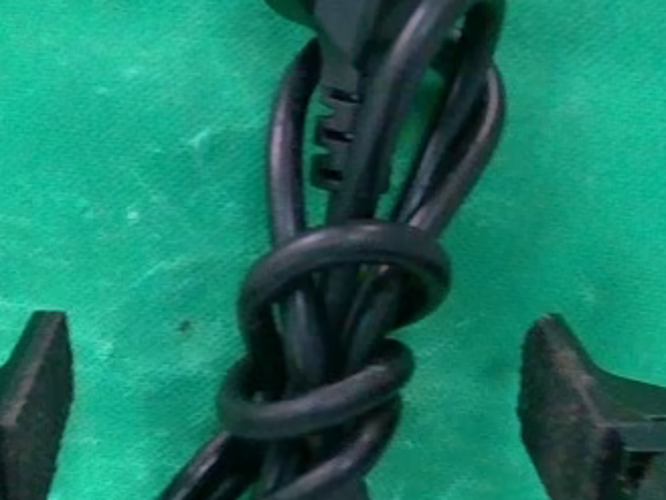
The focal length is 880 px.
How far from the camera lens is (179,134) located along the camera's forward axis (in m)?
0.167

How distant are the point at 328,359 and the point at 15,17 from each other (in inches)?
3.47

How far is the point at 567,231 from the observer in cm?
17.1

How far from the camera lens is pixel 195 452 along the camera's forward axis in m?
0.173

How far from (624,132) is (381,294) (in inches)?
2.41

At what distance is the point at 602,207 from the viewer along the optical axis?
17.1cm

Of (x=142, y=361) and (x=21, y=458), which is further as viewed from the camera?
(x=142, y=361)

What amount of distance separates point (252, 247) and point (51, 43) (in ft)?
0.177

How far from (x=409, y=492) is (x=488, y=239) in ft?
0.171

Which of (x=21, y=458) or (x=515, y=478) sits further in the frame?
(x=515, y=478)

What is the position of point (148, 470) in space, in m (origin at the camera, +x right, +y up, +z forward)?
(-0.037, -0.045, 0.173)

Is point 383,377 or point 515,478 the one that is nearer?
point 383,377

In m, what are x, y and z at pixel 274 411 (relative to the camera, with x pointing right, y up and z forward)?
(-0.009, -0.026, 0.138)

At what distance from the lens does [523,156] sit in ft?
0.558

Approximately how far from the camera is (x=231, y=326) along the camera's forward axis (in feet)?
0.561

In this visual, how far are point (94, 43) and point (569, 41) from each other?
0.289 ft

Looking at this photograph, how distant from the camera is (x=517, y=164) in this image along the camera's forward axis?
0.558ft

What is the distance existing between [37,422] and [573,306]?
0.101 meters

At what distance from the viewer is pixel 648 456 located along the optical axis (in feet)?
0.398

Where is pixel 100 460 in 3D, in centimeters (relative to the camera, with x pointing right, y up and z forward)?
(-4.7, -4.3, 17.2)

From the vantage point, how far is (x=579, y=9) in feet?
0.553
